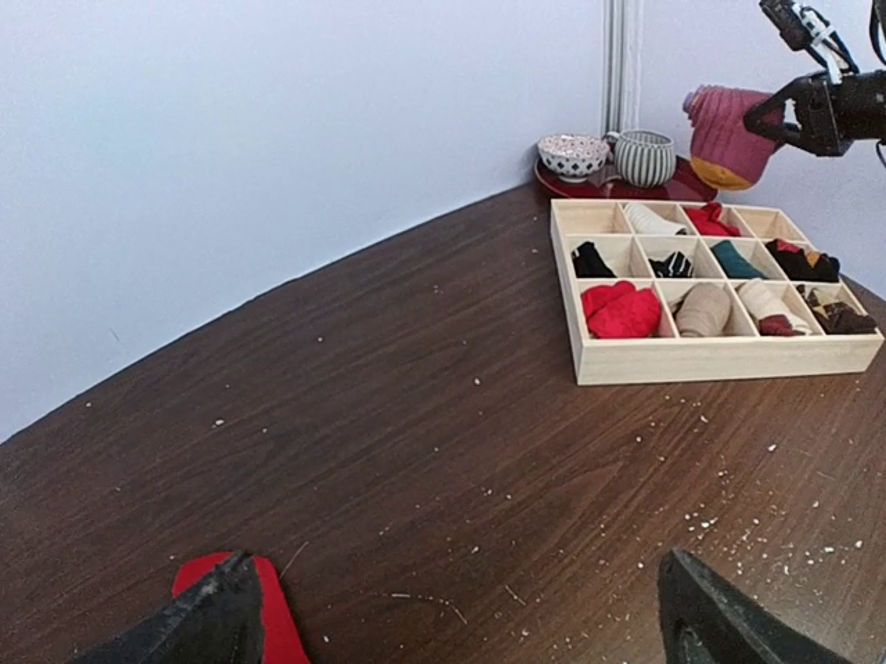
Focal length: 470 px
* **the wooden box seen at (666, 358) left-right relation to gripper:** right
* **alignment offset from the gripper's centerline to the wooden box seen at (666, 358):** 18cm to the right, 8cm down
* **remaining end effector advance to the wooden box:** 28cm
